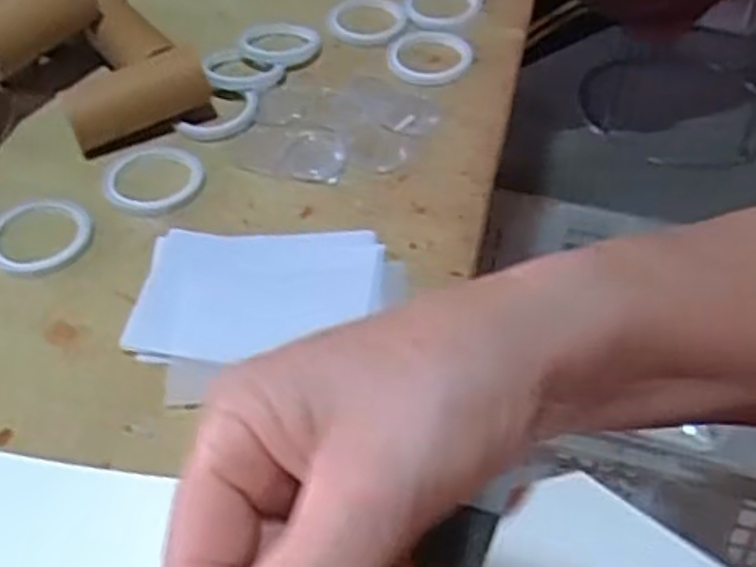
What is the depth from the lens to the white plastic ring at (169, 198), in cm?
44.7
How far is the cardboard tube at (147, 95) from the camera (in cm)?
46.5
